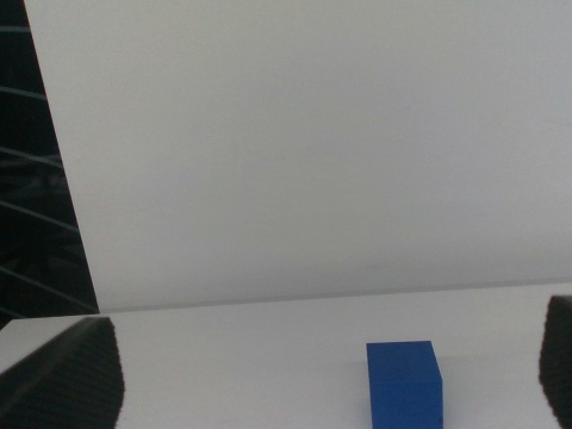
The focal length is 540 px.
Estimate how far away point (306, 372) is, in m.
0.465
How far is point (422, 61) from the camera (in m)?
0.548
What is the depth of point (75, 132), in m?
0.574
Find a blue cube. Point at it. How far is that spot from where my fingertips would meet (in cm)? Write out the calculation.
Where the fingertips would meet: pixel (326, 355), depth ~ 11.9 cm
Blue cube: pixel (405, 381), depth ~ 36.2 cm
Forward = object depth - fingertip depth = 36.2 - 11.9 = 24.3 cm
Right of the fingertips ~ 6.1 cm
Down from the fingertips ~ 8.1 cm
Straight-line distance = sqrt(forward**2 + right**2 + down**2) = sqrt(24.3**2 + 6.1**2 + 8.1**2) = 26.3 cm
